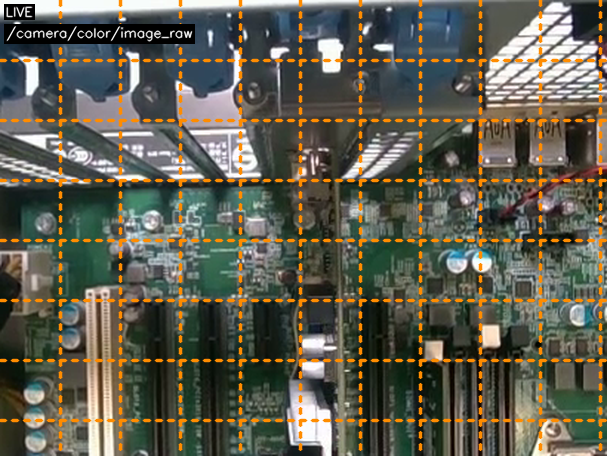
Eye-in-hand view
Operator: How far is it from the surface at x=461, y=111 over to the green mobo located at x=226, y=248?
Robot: about 12.6 cm
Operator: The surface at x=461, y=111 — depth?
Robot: about 11.7 cm
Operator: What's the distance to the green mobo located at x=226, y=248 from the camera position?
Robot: about 22.3 cm
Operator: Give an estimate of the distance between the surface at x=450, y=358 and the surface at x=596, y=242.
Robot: about 7.3 cm
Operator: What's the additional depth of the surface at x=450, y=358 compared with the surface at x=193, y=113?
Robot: about 9.4 cm
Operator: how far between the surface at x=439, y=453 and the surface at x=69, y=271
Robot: about 15.8 cm
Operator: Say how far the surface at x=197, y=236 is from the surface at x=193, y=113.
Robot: about 10.8 cm
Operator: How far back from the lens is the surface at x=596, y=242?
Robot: about 22.8 cm
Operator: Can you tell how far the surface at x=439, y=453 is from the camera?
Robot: about 22.1 cm
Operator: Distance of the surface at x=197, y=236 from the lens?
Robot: about 22.3 cm
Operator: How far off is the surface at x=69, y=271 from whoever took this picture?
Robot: about 22.0 cm
